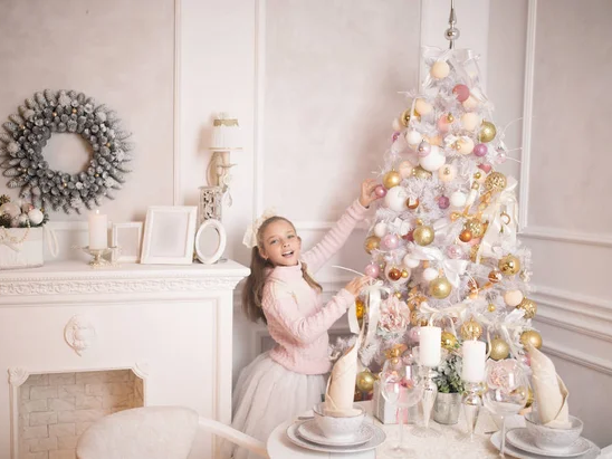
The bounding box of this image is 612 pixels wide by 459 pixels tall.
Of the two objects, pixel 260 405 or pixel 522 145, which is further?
pixel 522 145

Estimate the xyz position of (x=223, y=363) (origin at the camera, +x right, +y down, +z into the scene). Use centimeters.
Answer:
(-37, 61, 294)

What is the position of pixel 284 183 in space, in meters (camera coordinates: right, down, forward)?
(-0.12, -0.25, 3.51)

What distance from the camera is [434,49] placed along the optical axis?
296 cm

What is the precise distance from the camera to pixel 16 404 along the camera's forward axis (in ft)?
8.83

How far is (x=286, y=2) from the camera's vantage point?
3.44m

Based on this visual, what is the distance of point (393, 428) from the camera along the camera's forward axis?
221cm

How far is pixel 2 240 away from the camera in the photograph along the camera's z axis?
2688 mm

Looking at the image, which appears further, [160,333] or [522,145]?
[522,145]

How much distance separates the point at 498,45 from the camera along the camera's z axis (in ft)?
12.2

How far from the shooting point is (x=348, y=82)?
3.59 metres

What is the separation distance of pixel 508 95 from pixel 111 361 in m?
2.51

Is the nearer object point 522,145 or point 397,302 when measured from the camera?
point 397,302

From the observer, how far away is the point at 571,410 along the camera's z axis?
3.22 metres

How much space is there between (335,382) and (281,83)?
76.3 inches

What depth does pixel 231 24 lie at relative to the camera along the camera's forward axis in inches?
131

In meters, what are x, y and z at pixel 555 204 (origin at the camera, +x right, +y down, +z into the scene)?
(1.26, -0.12, 3.31)

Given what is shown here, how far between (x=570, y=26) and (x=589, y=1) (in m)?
0.14

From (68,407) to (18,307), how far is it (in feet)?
2.30

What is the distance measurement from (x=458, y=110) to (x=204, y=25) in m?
1.35

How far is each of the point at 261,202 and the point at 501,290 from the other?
1.30 meters
